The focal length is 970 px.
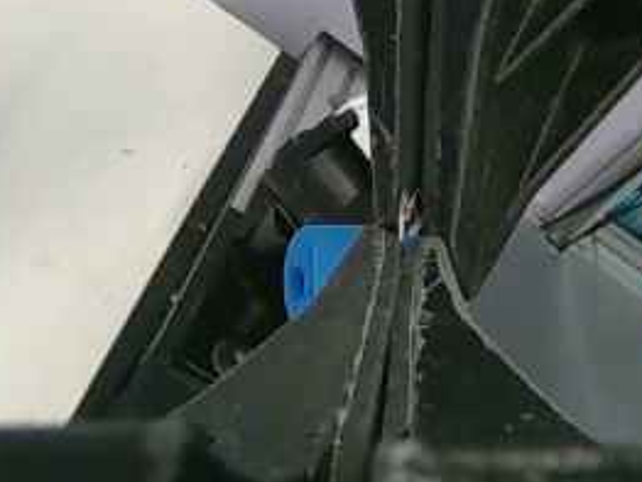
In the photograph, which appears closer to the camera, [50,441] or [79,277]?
[50,441]

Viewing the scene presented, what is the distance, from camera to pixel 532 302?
2.777 ft

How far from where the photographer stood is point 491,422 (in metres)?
0.079

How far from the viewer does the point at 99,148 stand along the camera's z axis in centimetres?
67.0

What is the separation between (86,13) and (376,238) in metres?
0.651

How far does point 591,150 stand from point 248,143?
0.332 meters

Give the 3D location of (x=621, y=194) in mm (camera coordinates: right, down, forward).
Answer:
(282, -43, 880)

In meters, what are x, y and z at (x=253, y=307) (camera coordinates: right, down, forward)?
(-0.042, 0.042, 0.645)

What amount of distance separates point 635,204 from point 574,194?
12.3 centimetres

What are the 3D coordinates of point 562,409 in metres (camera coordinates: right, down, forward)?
(0.198, 0.137, 0.785)

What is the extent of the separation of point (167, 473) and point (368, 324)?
6.6cm

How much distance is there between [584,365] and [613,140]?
0.208 metres

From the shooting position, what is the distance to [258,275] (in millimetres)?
654

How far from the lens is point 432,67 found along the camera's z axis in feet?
0.526

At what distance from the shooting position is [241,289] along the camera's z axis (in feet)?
2.119

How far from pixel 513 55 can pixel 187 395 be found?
45.6 centimetres

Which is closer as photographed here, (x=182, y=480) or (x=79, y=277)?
(x=182, y=480)

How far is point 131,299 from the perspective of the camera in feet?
2.009

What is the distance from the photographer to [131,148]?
2.248 ft

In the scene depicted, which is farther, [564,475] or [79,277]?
[79,277]

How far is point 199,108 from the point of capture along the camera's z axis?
75.0cm
